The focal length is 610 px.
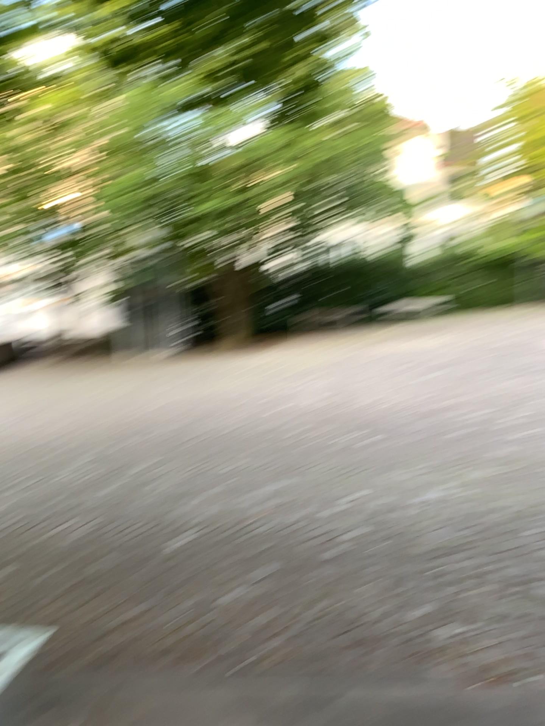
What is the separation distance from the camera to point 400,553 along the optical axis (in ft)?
12.4

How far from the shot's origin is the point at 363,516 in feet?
14.5

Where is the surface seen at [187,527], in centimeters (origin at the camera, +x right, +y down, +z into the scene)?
(-65, 126, 457)

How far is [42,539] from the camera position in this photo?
469 centimetres

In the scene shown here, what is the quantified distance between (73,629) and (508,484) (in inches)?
128

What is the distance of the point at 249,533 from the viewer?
170 inches

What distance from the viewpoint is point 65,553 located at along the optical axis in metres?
4.33

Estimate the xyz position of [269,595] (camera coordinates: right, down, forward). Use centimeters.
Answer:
(-2, 132, 340)

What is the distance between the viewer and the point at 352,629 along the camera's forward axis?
2.97m

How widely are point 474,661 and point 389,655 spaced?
1.20 ft

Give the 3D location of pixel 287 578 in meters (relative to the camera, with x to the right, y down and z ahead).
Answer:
(0.08, 1.29, 3.58)

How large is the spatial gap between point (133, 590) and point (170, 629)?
60 cm

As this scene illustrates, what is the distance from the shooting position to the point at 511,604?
3098mm

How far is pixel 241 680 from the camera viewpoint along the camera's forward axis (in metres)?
2.56

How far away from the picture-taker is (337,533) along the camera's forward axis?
4.16m
